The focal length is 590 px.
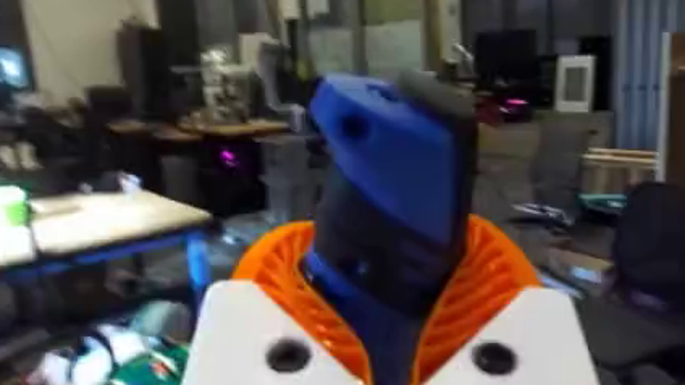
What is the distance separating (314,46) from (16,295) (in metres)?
4.065

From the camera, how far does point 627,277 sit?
2217 mm

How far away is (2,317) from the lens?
10.051 feet

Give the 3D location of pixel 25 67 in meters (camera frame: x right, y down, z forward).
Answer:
(-3.145, -1.245, 6.066)

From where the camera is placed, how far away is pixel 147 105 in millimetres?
6483

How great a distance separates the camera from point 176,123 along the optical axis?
244.50 inches

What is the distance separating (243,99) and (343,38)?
1261 mm

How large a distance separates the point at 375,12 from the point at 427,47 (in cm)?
65.5

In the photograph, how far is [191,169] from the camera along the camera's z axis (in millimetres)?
5705

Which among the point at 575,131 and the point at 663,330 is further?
the point at 575,131

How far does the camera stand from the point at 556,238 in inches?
130.75

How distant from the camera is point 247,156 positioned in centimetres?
549.9

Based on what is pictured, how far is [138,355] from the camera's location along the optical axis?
986mm

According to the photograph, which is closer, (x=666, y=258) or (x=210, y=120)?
(x=666, y=258)

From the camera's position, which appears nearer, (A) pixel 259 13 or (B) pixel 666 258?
(B) pixel 666 258

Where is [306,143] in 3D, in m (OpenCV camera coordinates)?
(-0.295, -0.406, 4.901)

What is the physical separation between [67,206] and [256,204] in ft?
9.295
